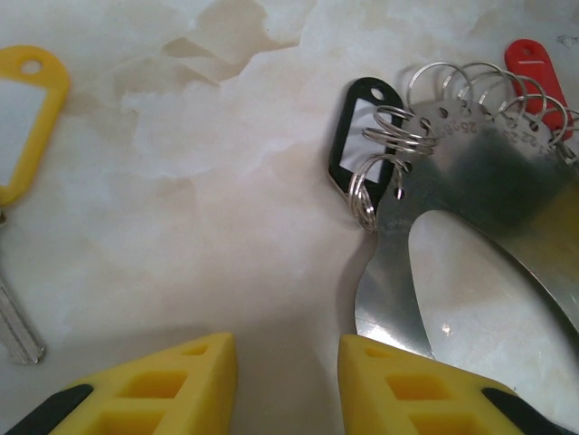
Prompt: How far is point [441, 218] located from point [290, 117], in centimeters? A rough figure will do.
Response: 6

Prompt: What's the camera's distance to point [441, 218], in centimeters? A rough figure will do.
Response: 12

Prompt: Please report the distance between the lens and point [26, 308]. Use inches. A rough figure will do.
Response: 3

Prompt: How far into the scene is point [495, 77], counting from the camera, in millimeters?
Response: 148

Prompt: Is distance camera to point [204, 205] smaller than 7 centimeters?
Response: No

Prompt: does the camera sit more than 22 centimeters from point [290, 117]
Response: No

